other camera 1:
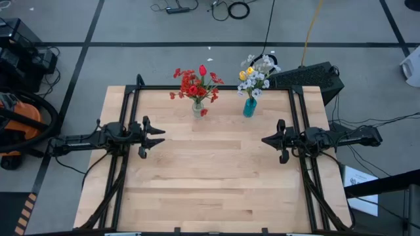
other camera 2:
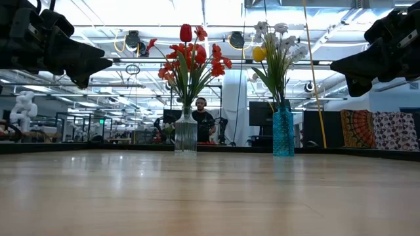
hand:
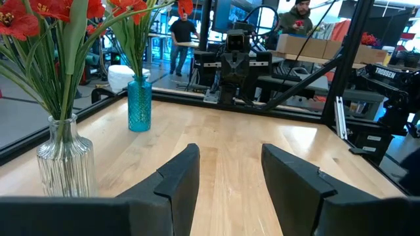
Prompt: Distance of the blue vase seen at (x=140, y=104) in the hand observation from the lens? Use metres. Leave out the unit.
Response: 0.500

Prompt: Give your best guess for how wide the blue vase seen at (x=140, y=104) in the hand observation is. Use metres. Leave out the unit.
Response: 0.052

